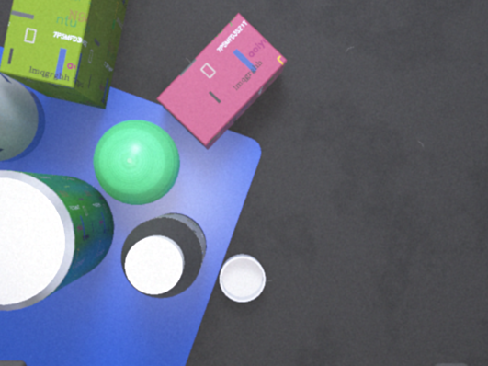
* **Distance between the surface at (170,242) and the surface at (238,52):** 13.8 centimetres
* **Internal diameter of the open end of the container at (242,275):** 3.0 centimetres
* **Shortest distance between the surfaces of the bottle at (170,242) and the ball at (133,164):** 1.0 centimetres
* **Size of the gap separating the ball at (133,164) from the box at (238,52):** 1.1 centimetres
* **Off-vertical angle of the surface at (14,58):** 90°
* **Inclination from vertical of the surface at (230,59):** 90°
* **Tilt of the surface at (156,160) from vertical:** 55°
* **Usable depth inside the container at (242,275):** 1.2 centimetres
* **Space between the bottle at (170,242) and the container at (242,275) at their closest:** 1.4 centimetres
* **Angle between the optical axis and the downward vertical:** 2°
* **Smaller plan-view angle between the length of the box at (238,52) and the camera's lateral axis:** 46°
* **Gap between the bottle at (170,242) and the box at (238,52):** 4.9 centimetres
